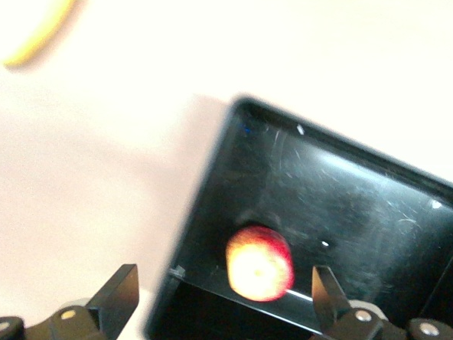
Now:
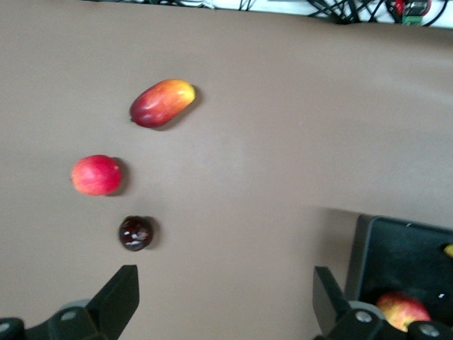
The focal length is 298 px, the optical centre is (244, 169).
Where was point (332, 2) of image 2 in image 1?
out of view
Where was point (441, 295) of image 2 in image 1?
[324, 243]
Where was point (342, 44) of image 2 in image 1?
out of view
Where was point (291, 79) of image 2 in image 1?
out of view
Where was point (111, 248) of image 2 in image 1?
out of view
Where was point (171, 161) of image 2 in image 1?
out of view
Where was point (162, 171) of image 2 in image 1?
out of view
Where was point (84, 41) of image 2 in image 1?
out of view
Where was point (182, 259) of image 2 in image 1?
out of view
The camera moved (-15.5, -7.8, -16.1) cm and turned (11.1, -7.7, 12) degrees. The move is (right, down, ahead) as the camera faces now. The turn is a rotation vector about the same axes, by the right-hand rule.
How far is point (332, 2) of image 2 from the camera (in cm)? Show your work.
In image 1: out of view, so can't triangulate
Depth ≈ 50.7 cm
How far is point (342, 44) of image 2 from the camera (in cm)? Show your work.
In image 1: out of view, so can't triangulate
Depth ≈ 51.3 cm
